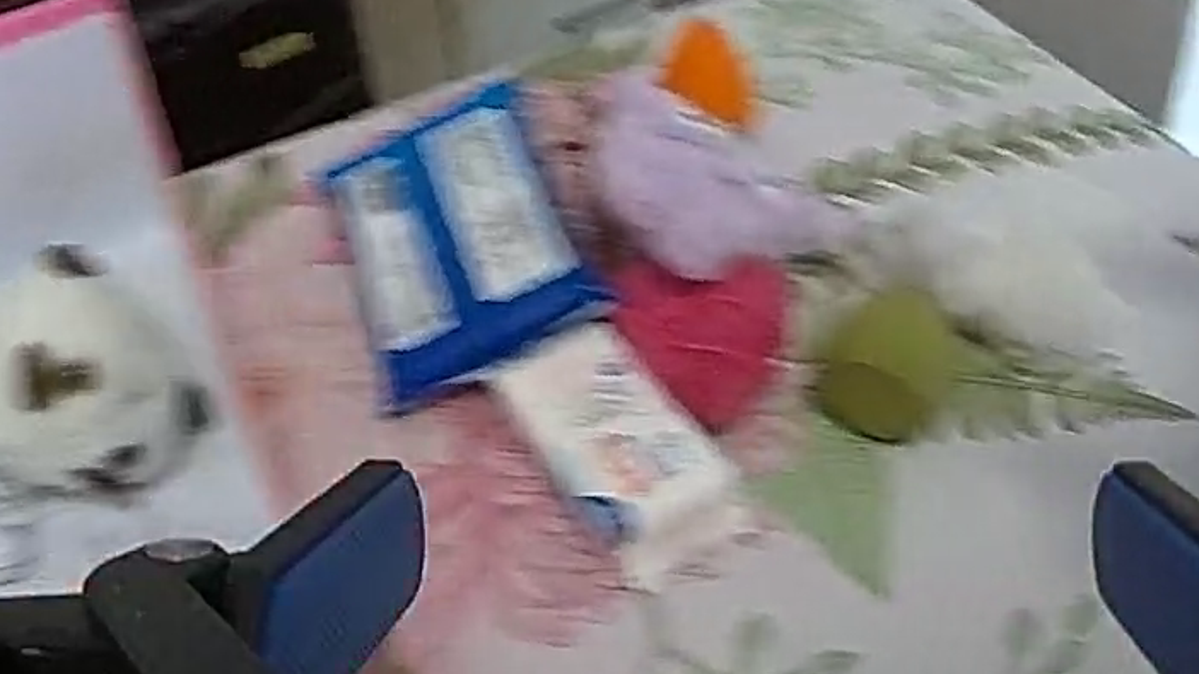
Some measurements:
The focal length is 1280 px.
Q1. If the camera had to face away from the white-and-brown plush toy, which way would it rotate, right or left?
A1. right

Q2. If the green sponge ball were knocked straight sideways toward the farther of the photo's left and right edges, which edge would it head for, left or right?
A2. left

Q3. Which way, leftward or rightward in the camera's view, must the green sponge ball be slid to knock into the white-and-brown plush toy?
A3. leftward

